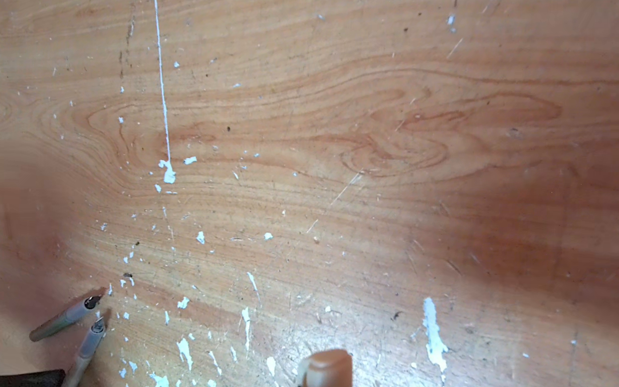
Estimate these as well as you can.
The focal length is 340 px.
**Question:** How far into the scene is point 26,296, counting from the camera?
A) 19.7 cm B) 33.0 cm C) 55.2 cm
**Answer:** B)

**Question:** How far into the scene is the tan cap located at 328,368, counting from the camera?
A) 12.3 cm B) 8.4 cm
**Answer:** B)

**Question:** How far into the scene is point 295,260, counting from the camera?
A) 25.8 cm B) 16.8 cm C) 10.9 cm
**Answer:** B)

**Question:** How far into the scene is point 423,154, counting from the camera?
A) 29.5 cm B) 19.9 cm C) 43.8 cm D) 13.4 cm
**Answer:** D)

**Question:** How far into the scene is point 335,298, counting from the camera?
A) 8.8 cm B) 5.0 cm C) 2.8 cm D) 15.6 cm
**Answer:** D)

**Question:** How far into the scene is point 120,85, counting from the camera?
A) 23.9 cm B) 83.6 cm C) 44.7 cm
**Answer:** A)

